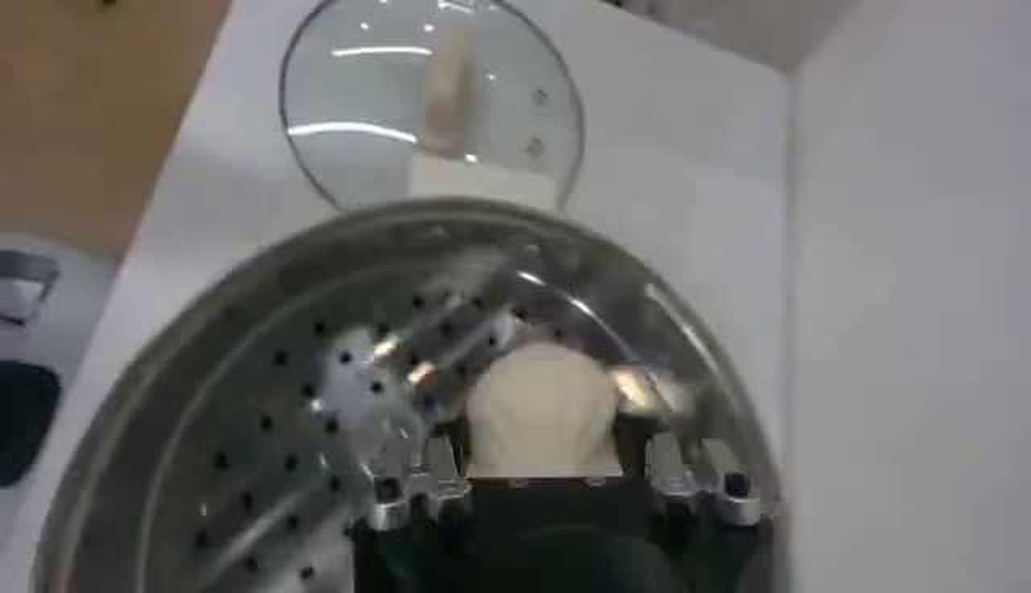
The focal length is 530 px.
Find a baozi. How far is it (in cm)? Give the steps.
Position in the image: (543, 416)
Edge pixels: (466, 409), (616, 409)
Apparent size = 616 − 466 = 150 px
Physical size ≈ 5.7 cm
Depth = focal length × physical size / apparent size = 530 × 5.7 / 150 = 20.1 cm
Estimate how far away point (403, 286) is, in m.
0.297
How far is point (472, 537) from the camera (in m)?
0.115
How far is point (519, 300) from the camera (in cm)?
30.5
